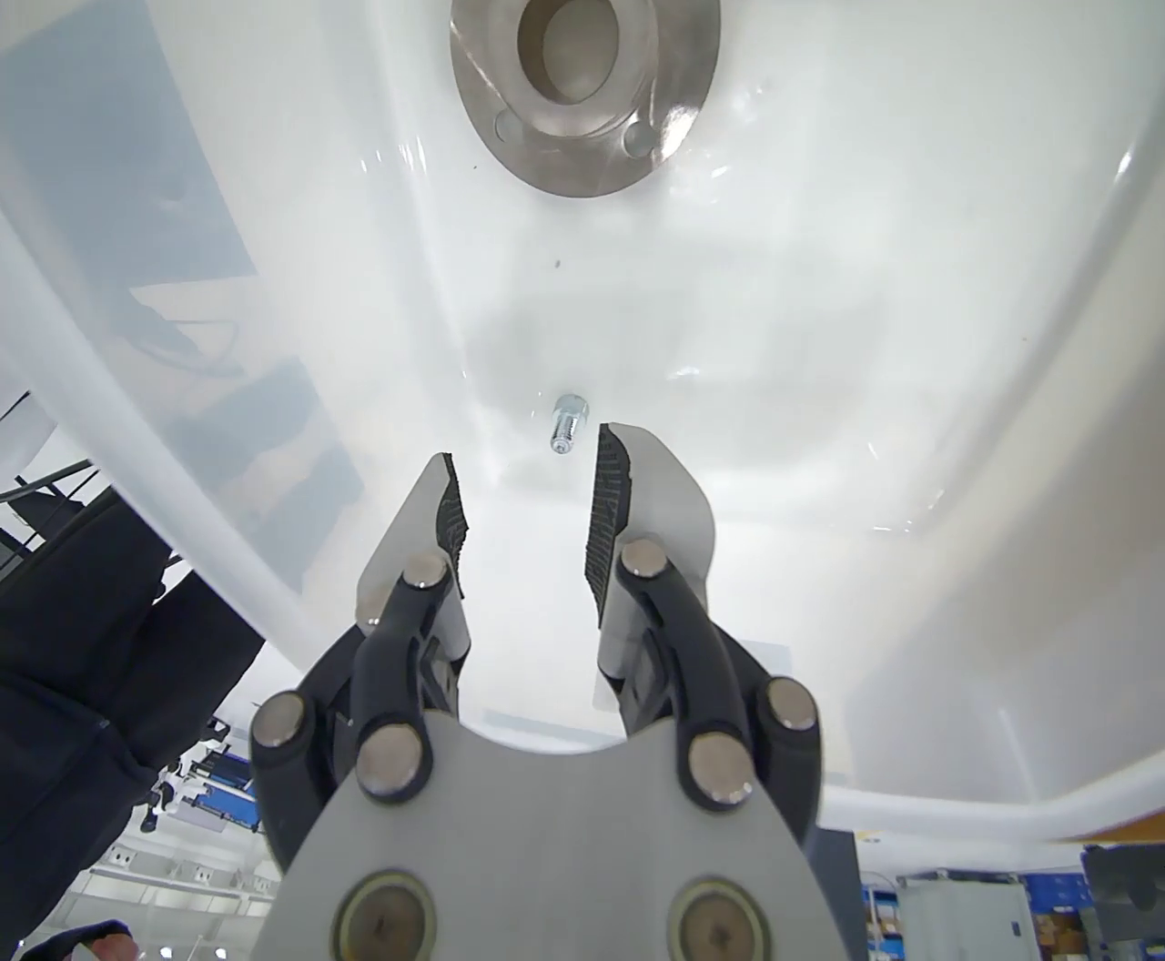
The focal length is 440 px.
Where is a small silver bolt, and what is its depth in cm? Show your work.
Location: (570, 422)
Endpoints: (557, 453), (576, 395)
Apparent size = √((576 - 557)² + (453 - 395)²) = 61 px
Real size ≈ 2.2 cm
Distance = focal length · real size / apparent size = 440 · 2.2 / 61 = 15.9 cm
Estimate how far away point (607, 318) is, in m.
0.14
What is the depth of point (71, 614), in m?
0.57
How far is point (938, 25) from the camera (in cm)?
7.7
